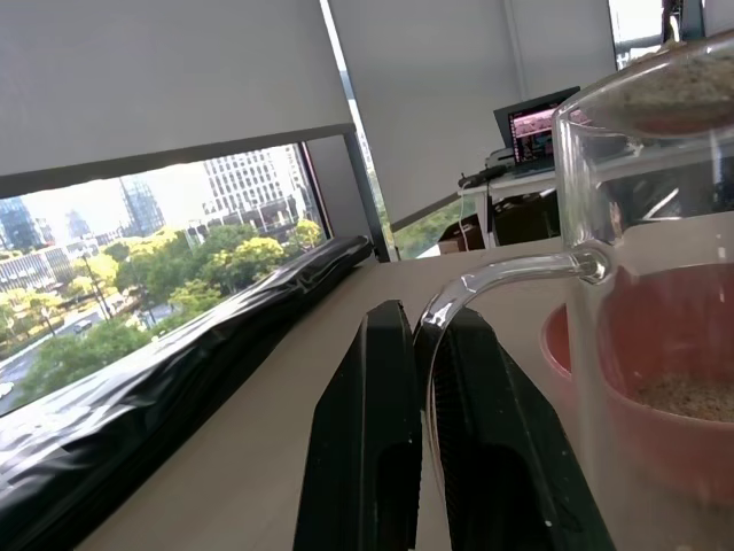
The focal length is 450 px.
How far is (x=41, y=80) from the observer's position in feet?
1.502

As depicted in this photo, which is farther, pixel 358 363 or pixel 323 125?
pixel 323 125

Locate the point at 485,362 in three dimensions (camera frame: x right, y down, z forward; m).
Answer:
(0.018, 0.014, 0.072)

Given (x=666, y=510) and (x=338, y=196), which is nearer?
(x=666, y=510)

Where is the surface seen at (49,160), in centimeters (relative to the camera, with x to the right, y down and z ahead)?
(-33.3, -11.6, 46.3)

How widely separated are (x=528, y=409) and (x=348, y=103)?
0.930 metres

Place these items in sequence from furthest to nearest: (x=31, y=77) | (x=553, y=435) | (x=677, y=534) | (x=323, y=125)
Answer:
1. (x=323, y=125)
2. (x=31, y=77)
3. (x=677, y=534)
4. (x=553, y=435)

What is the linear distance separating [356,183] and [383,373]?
927 mm

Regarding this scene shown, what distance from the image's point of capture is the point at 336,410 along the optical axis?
2.64 inches

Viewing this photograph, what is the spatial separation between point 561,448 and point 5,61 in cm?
57.9

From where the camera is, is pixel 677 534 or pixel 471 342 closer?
pixel 471 342

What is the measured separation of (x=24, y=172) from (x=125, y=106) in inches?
5.68

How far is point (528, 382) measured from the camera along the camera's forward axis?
0.230 feet

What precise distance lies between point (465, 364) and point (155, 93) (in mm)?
624

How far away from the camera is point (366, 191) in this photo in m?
0.956

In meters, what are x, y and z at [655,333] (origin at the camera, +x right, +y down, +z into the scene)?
(0.080, 0.017, 0.129)

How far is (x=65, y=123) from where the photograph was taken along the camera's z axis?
477 mm

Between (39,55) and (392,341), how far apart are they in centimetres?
56.2

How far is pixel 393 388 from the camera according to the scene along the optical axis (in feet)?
0.225

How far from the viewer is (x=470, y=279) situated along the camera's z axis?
88 millimetres

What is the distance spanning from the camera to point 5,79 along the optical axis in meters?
0.432

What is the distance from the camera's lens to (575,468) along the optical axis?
6.0 cm

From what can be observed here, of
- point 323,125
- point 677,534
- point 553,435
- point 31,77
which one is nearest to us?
point 553,435
